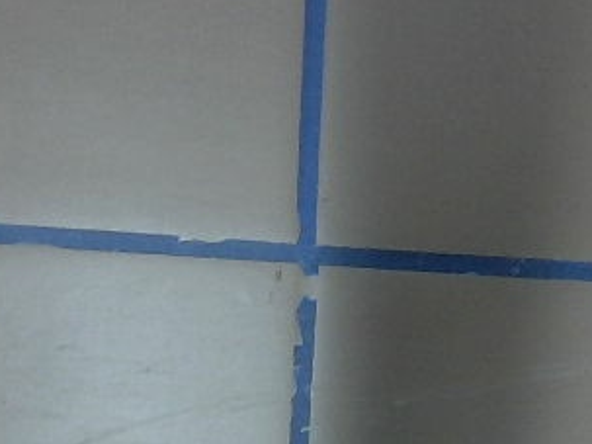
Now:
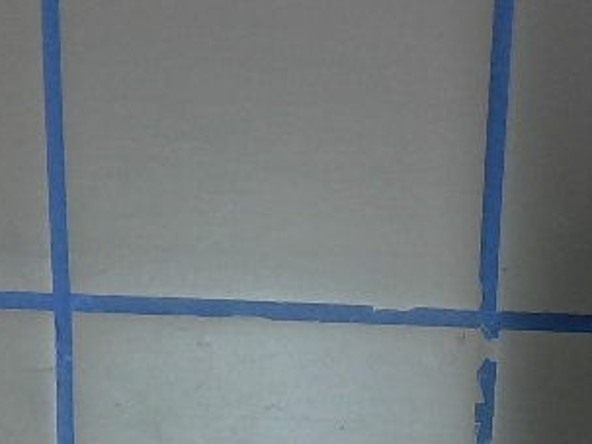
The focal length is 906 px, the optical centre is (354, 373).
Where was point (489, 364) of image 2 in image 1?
[308, 303]
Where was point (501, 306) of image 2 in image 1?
[320, 239]
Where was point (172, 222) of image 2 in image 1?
out of view
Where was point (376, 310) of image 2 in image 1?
[182, 239]
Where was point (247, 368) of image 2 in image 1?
[36, 303]
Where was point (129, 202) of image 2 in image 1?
out of view
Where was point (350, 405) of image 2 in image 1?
[156, 346]
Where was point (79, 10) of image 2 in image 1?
out of view
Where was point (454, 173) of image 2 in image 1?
[268, 86]
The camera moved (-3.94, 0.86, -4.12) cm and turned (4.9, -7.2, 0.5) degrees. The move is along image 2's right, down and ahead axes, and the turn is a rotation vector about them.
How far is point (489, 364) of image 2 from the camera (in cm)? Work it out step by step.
Match in image 1: (308, 303)
Lens distortion: small
With the camera's turn undone = (308, 303) rotated by (-4.9, 7.2, -0.5) degrees = (422, 381)
Shift in x = 422 − 489 = -67 px
Pixels from centre = 422 − 354 = 68 px
Depth = (focal length × move right − pixels from centre × move ahead) / shift = (906 × (-3.94) − 68 × (-4.12)) / (-67) = (-3569.64 − (-280.16)) / (-67) = -3289.48 / (-67) = 49.1 cm
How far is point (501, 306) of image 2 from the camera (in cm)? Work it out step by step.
Match in image 1: (320, 239)
Lens distortion: small
With the camera's turn undone = (320, 239) rotated by (-4.9, 7.2, -0.5) degrees = (433, 317)
Shift in x = 433 − 501 = -68 px
Pixels from centre = 433 − 354 = 79 px
Depth = (focal length × move right − pixels from centre × move ahead) / shift = (906 × (-3.94) − 79 × (-4.12)) / (-68) = (-3569.64 − (-325.48)) / (-68) = -3244.16 / (-68) = 47.7 cm
